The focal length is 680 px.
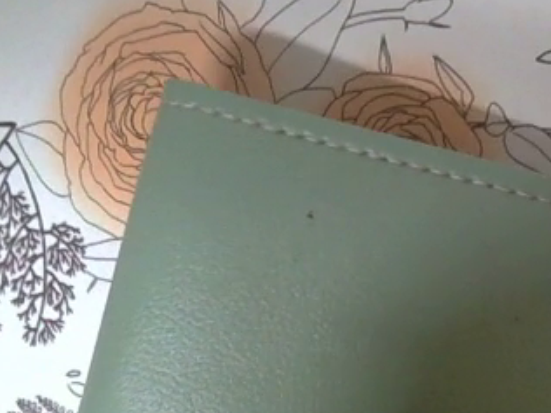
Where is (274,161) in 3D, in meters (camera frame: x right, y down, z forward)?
(0.000, -0.006, 0.096)

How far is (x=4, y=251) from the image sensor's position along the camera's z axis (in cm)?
13.3

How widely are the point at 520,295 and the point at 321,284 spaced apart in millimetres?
27

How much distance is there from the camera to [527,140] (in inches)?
3.85

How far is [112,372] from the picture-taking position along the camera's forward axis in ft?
0.336

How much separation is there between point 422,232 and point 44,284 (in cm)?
7.3

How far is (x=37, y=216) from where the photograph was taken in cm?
13.1

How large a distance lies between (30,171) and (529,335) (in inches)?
3.63

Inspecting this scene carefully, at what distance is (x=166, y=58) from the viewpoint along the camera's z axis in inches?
4.78

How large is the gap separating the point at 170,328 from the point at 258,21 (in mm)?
51

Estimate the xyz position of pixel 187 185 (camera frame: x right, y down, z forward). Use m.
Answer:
(-0.012, -0.003, 0.100)

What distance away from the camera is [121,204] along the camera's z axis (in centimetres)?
12.4

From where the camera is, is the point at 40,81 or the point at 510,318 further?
the point at 40,81

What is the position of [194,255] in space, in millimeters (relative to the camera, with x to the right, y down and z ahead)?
(-11, 7, 99)

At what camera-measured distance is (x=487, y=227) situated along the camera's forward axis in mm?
88

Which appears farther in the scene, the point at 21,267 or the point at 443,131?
the point at 21,267

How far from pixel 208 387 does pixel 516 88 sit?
63 mm

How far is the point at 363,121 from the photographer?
0.108 metres

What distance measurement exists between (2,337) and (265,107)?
0.071m

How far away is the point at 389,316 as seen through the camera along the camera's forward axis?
9.1 cm

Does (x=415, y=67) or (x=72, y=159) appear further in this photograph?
(x=72, y=159)
